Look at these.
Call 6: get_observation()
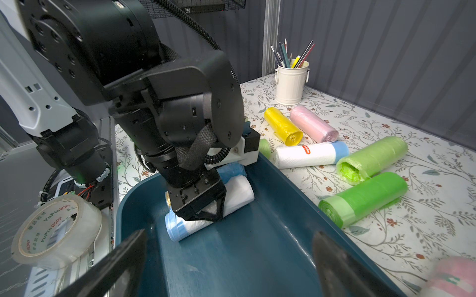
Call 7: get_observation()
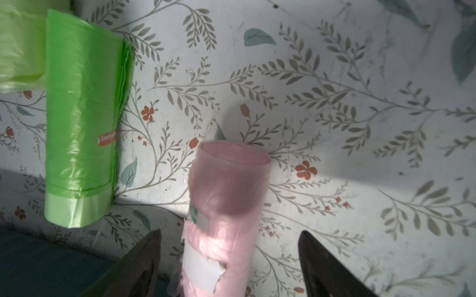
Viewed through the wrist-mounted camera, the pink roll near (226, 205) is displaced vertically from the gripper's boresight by 18 mm up.
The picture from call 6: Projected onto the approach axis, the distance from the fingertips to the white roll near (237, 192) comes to 157 mm.
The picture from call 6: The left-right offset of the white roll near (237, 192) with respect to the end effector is 9 mm to the right.
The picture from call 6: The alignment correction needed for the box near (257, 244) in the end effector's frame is 41 mm to the right and 157 mm down.
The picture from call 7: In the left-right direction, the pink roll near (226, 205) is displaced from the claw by 3 mm to the left.
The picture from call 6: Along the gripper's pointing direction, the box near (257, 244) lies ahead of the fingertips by 108 mm.
